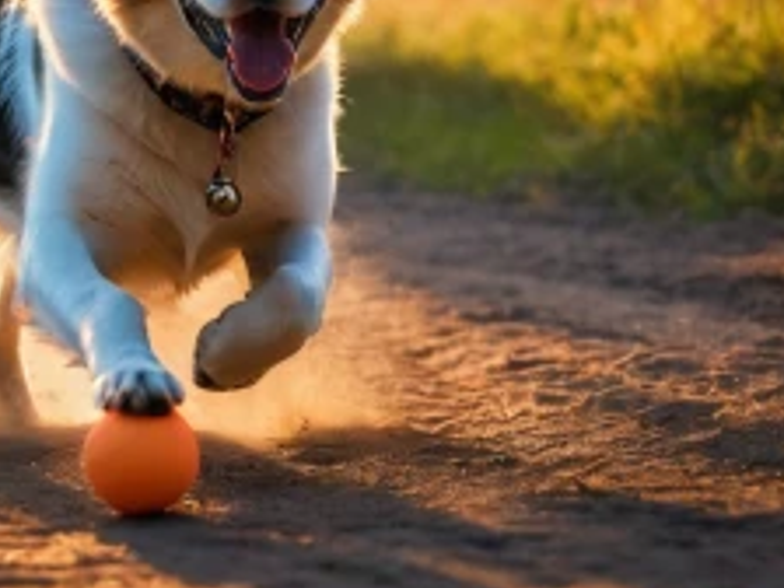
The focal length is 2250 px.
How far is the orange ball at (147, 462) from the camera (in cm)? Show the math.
Endpoints: (80, 462), (200, 462)
Real size ≈ 23.9 cm
Size in pixels = 200 − 80 = 120 px
Depth = focal length × real size / size in pixels = 2250 × 23.9 / 120 = 448.1 cm
